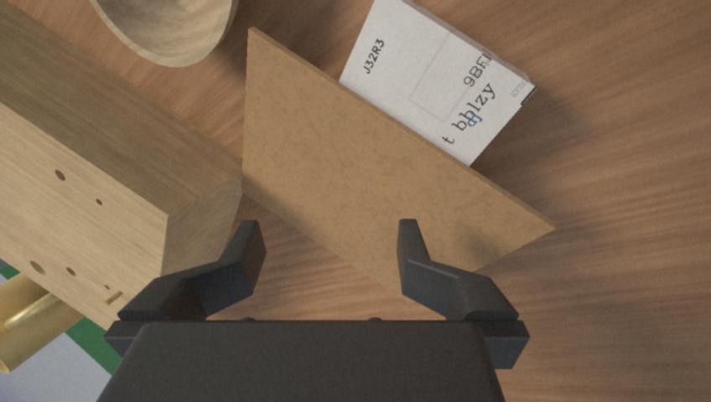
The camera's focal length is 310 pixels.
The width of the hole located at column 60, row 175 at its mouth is 0.7 cm.
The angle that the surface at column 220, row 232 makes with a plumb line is 0 deg.
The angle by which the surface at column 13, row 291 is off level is 90 deg.
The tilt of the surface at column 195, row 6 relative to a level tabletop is 0 deg.
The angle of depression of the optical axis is 54 deg.
